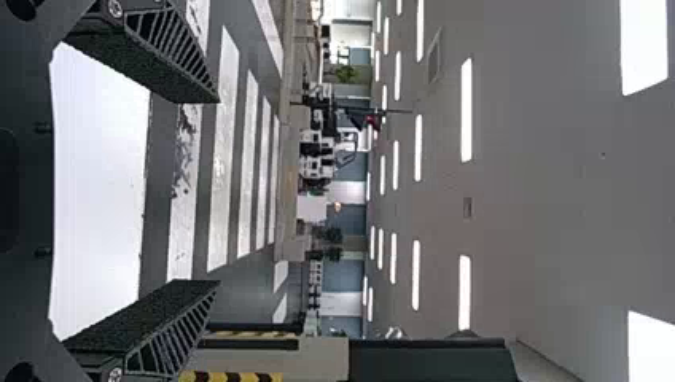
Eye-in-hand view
closer one (pixel (223, 118), pixel (559, 16))	pixel (559, 16)
camera depth of pixel (352, 202)	1444 cm
lens-to-pixel (328, 126) distance	1029 cm
pixel (347, 309) behind pixel (583, 153) (depth)	1288 cm
estimated 3D distance, pixel (352, 202) to pixel (328, 126)	488 cm
